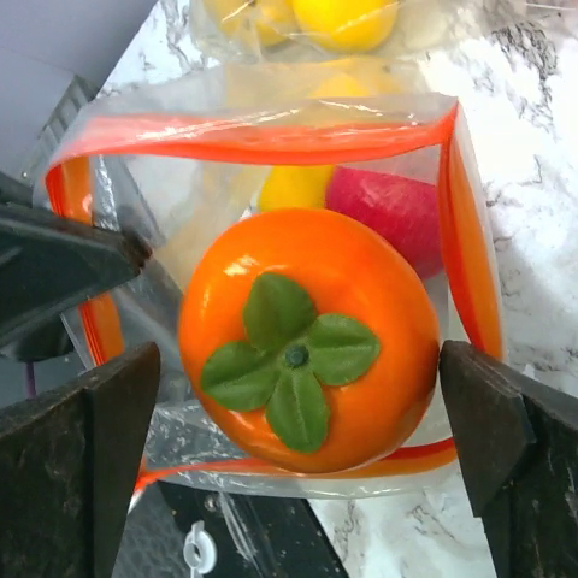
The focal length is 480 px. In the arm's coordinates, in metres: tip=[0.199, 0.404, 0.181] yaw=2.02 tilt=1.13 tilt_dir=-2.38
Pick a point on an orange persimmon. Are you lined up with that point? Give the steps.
Orange persimmon: pixel (307, 336)
Spot straight below the gripper: (299, 349)
Gap right in the image ≈ 0.012 m
Gap up in the image ≈ 0.003 m
Image right, in the arm's axes = (cos(yaw), sin(yaw)) = (cos(2.02), sin(2.02)) = (-0.434, 0.901)
Image up, in the arm's axes = (-sin(yaw), cos(yaw)) = (-0.901, -0.434)
Move = gap right × image right + gap up × image up = 0.012 × (-0.434, 0.901) + 0.003 × (-0.901, -0.434) = (-0.008, 0.010) m
Target = tip + move = (0.199, 0.404) + (-0.008, 0.010) = (0.191, 0.414) m
Length of the move = √((-0.008)² + 0.010²) = 0.013 m
Lined up (within 0.02 m)? 0.013 < 0.02, so yes
